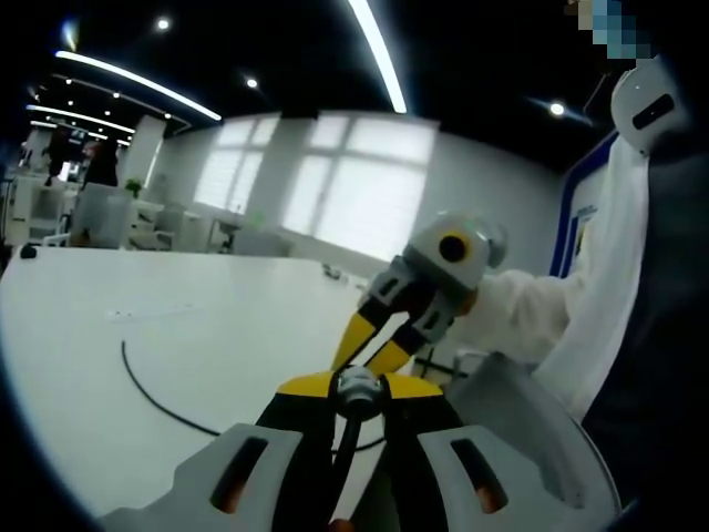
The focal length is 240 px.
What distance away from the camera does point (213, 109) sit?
2584 millimetres

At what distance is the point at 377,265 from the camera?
2.479 m

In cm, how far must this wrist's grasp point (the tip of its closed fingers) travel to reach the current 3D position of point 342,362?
3.9

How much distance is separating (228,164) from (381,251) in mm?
2762

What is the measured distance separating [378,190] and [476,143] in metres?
1.268

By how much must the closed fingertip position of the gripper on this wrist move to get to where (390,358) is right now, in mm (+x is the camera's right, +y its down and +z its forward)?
(20, 6, 41)

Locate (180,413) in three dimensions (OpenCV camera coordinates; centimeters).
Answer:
(-26.1, 21.6, 21.9)

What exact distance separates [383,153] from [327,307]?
2.077 m

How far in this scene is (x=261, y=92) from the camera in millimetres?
2261

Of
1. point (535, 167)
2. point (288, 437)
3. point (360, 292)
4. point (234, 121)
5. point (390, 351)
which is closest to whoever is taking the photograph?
point (288, 437)

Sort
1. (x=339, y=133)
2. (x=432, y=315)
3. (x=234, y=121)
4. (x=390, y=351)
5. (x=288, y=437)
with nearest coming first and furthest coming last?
(x=288, y=437), (x=390, y=351), (x=432, y=315), (x=339, y=133), (x=234, y=121)

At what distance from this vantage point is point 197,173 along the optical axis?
3.269 m

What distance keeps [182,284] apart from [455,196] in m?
2.383

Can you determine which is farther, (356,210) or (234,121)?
(234,121)

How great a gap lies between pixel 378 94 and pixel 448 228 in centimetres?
292.9

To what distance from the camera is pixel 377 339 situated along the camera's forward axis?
2.622 ft

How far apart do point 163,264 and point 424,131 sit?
2680 mm

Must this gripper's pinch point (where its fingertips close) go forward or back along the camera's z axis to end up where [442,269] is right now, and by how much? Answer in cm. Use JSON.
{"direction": "forward", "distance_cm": 8.4}

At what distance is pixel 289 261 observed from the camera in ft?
6.031

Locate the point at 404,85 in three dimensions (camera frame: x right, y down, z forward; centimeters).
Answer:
(52.7, -199.6, 196.6)

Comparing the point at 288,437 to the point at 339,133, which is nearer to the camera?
the point at 288,437

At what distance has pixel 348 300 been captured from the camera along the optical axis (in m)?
1.206

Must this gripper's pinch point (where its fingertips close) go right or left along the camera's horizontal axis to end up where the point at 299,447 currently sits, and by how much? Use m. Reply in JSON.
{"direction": "left", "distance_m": 0.021}

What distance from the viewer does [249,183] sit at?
114.93 inches

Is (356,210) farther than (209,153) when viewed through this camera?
No

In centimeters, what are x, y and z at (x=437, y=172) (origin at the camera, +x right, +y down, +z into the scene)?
(85.0, -101.3, 224.2)

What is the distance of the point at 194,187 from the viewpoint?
3.288m
